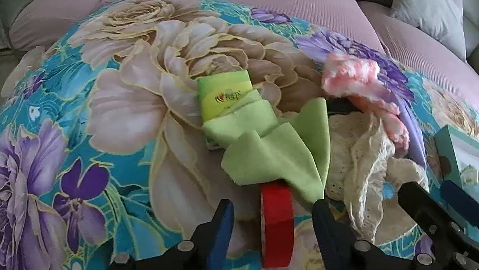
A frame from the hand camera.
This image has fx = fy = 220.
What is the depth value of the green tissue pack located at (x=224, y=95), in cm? About 17.0 cm
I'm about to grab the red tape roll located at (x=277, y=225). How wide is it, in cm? About 1.7 cm
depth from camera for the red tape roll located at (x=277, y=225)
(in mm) About 107 mm
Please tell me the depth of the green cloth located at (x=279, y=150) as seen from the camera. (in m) About 0.134 m
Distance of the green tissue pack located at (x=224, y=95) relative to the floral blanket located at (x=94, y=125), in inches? About 5.0 in
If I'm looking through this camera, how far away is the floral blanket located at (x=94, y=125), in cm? About 15.0 cm
